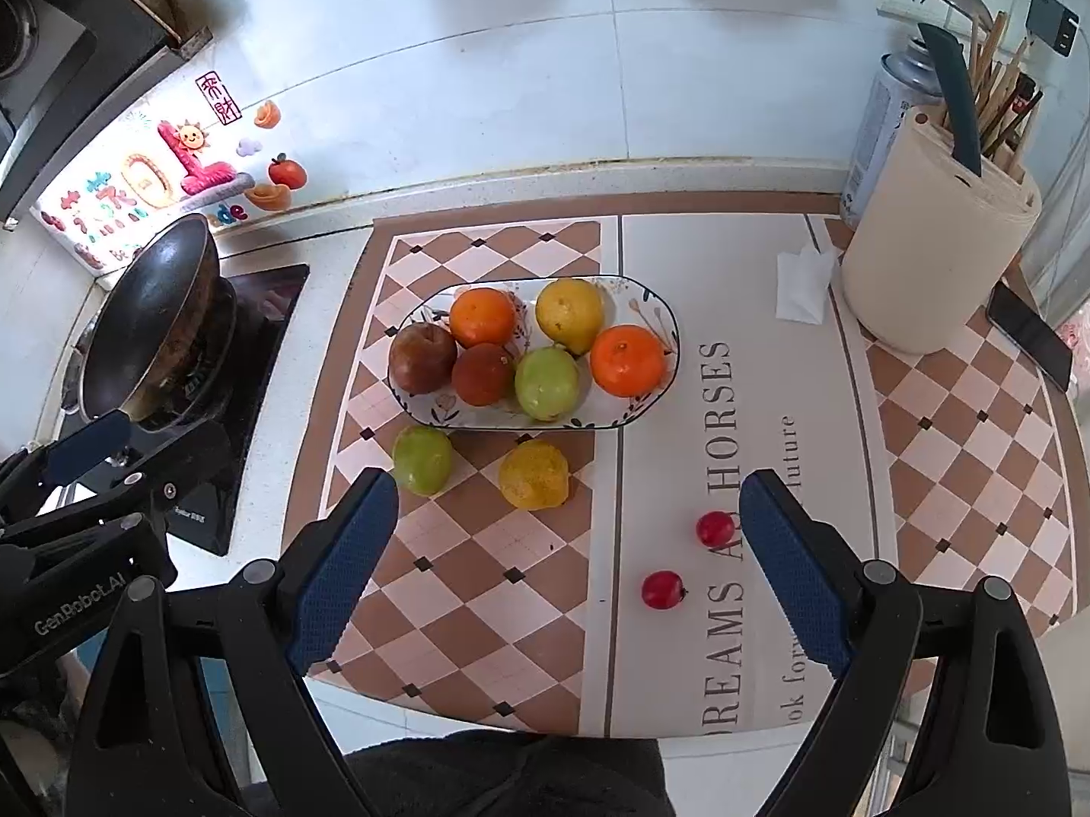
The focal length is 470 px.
real distance the green fruit near <423, 459> to the cream utensil holder near <935, 253>: 46 cm
lens-to-oval patterned plate near <650, 395> distance: 39 cm
the yellow fruit near <533, 475> breadth: 6 cm
